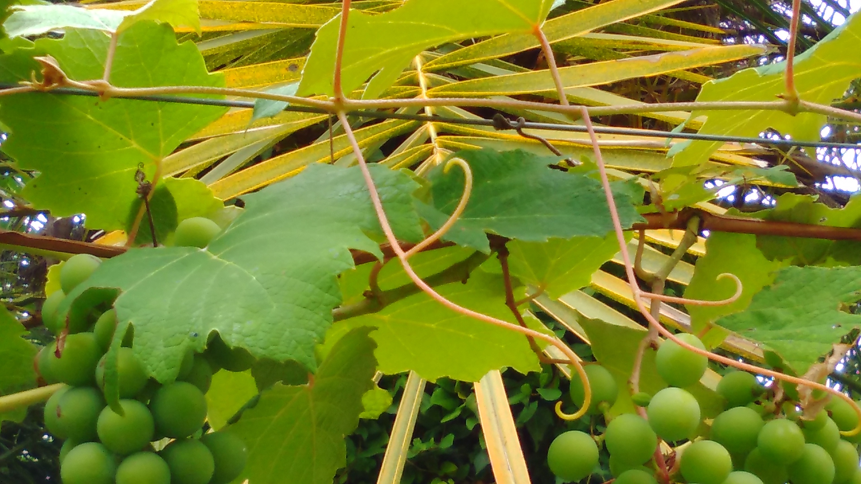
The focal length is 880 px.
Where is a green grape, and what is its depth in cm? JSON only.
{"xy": [126, 427], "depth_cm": 24.1}
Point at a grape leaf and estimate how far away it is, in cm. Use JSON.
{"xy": [254, 270], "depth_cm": 25.1}
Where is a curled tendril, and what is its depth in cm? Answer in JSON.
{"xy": [436, 294], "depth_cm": 25.4}
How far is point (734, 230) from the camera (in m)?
0.323
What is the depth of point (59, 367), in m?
0.255
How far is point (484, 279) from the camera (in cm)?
32.8
